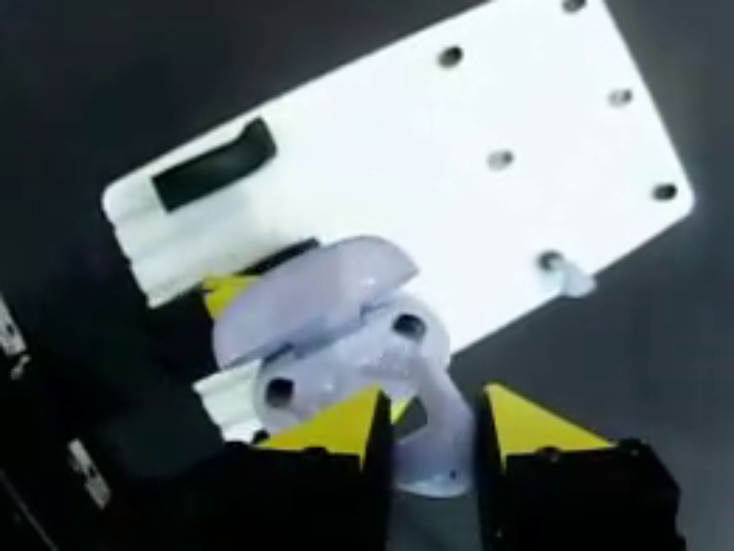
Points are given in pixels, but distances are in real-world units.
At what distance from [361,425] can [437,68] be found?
23.6 centimetres

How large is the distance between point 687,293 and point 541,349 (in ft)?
0.319

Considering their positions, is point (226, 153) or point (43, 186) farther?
point (43, 186)

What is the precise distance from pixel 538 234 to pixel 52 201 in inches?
10.43

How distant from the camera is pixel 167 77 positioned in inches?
11.46

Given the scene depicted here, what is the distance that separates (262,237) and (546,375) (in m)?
0.169

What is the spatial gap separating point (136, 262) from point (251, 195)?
2.82 inches

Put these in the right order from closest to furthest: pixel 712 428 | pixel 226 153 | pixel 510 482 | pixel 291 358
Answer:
pixel 510 482
pixel 291 358
pixel 226 153
pixel 712 428

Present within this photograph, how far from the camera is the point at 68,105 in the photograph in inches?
11.41

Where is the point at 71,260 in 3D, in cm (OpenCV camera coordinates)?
(-16.2, -0.3, 29.8)

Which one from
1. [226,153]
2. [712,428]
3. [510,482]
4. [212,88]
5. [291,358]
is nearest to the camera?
[510,482]

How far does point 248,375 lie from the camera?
0.305 m

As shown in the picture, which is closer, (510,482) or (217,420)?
(510,482)

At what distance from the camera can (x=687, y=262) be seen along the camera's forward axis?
0.315m

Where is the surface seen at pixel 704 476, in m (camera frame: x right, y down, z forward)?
(0.213, 0.142, 0.331)

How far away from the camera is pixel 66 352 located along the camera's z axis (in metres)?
0.303

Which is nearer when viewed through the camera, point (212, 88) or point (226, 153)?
point (226, 153)

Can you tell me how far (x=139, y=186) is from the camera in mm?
292

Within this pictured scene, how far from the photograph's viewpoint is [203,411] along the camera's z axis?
310mm

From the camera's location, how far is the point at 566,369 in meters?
0.318

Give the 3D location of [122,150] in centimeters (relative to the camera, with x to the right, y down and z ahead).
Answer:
(-13.2, -6.1, 29.4)

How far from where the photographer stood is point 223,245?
0.974ft
